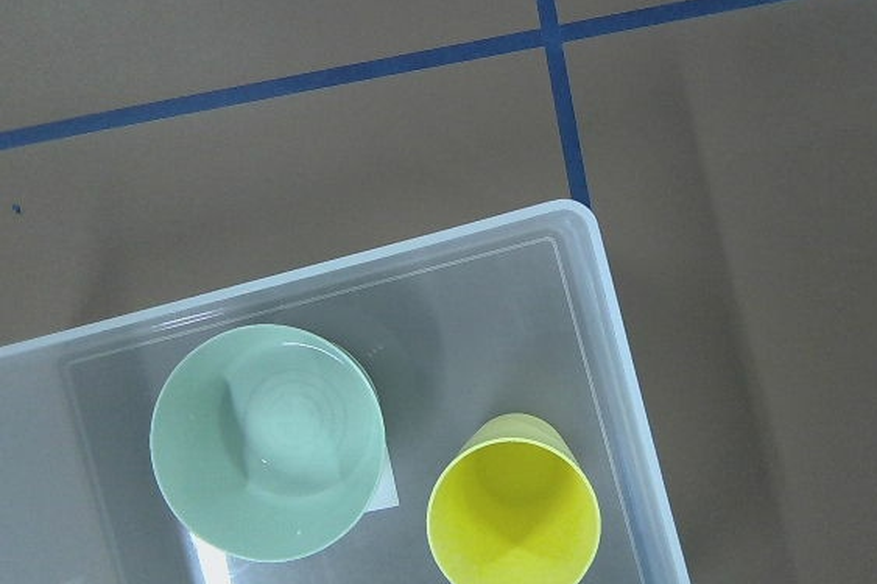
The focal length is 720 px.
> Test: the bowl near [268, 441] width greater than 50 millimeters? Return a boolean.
true
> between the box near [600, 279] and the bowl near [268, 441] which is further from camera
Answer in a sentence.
Seen from the camera, of the box near [600, 279] and the bowl near [268, 441] the further one is the bowl.
